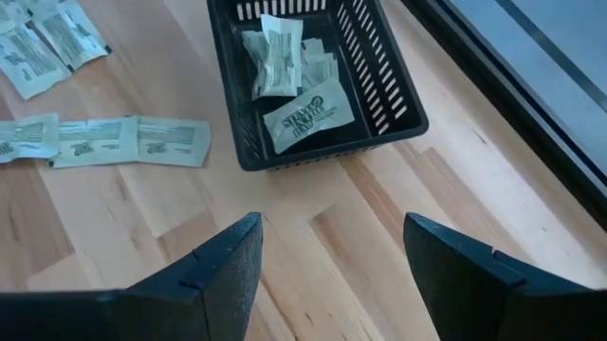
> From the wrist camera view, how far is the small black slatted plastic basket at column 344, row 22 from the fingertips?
197 mm
